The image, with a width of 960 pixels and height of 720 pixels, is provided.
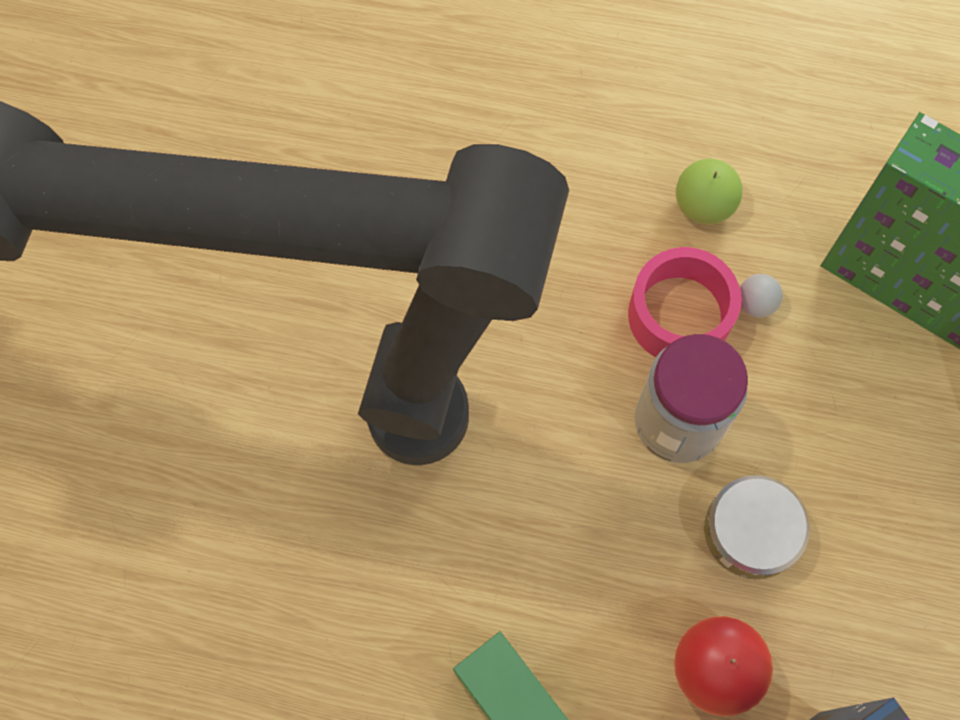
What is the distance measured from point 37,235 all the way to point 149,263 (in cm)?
11.4

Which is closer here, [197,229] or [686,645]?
[197,229]

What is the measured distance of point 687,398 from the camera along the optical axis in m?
0.958

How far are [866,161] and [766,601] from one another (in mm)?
440

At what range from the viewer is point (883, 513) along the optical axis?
105.6cm

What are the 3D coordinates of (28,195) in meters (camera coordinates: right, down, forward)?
(-0.263, -0.096, 0.703)

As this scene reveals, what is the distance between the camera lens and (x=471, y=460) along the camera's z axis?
3.527 feet

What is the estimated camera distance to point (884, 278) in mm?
1081

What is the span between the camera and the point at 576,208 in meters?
1.155

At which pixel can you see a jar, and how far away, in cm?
(691, 398), 95.8 cm

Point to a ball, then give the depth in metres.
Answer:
[761, 295], 1.083 metres

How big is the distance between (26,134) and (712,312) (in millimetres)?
635

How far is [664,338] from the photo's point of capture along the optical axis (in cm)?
106.0

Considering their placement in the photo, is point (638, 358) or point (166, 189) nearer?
point (166, 189)

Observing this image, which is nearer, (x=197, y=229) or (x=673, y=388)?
(x=197, y=229)

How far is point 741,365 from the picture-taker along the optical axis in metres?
0.966

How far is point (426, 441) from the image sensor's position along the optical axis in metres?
1.045

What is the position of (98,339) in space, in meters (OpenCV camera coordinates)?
(-0.352, -0.019, 1.116)

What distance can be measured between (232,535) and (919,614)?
59.4cm
